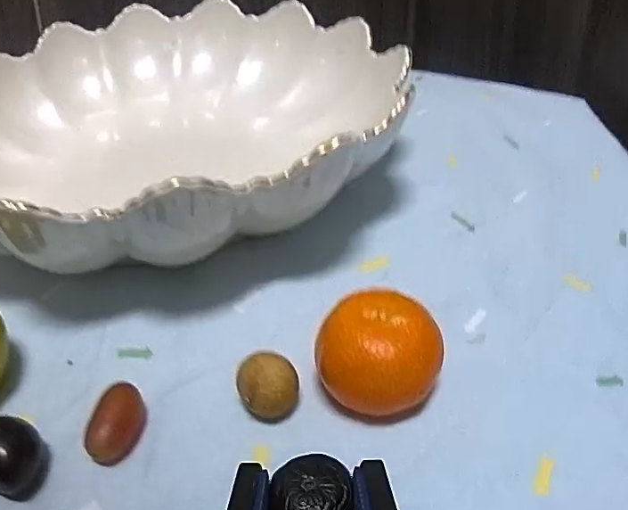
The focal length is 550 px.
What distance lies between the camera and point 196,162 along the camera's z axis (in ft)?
1.036

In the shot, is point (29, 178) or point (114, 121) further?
point (114, 121)

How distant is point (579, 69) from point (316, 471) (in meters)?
0.467

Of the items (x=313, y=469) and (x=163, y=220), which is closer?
(x=313, y=469)

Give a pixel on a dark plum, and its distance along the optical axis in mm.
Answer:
(3,456), 147 mm

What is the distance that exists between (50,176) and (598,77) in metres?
0.441

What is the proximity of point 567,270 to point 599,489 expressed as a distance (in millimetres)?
119

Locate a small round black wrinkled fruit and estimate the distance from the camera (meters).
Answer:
[312, 498], 0.107 meters

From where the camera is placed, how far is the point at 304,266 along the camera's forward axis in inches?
9.78

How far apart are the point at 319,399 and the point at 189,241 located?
7.5 cm

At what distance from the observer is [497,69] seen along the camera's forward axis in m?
0.548

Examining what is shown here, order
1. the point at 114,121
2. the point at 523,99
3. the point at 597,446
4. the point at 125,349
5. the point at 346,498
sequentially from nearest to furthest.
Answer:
the point at 346,498
the point at 597,446
the point at 125,349
the point at 114,121
the point at 523,99

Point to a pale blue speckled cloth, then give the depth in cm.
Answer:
(524,274), 24.6 cm

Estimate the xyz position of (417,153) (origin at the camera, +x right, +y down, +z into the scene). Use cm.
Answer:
(6.3, -6.3, 33.3)

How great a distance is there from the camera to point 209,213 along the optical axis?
0.628 feet

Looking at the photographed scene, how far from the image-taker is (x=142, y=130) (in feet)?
1.151

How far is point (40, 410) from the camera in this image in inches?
7.25

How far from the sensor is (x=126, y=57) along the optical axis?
1.222 ft

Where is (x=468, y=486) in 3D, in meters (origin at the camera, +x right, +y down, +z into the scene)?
(0.051, 0.074, 0.163)

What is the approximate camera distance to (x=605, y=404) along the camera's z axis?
186mm
